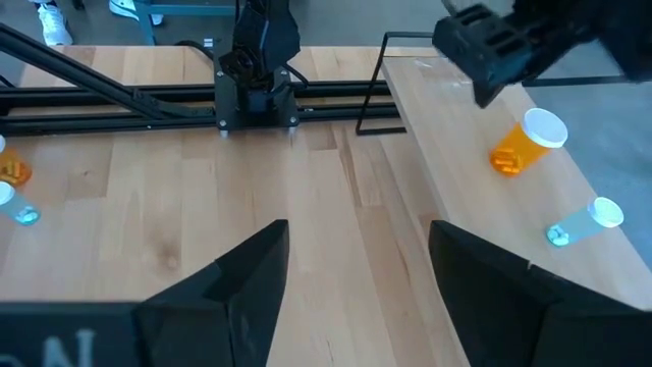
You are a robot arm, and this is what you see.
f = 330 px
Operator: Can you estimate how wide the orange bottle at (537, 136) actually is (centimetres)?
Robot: Around 3.8 centimetres across.
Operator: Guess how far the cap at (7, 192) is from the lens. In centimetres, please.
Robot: I'd estimate 35.2 centimetres.
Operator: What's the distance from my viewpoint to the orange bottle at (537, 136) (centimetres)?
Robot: That's 31.5 centimetres.
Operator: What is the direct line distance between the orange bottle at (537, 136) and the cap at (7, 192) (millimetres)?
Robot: Looks like 553 millimetres.
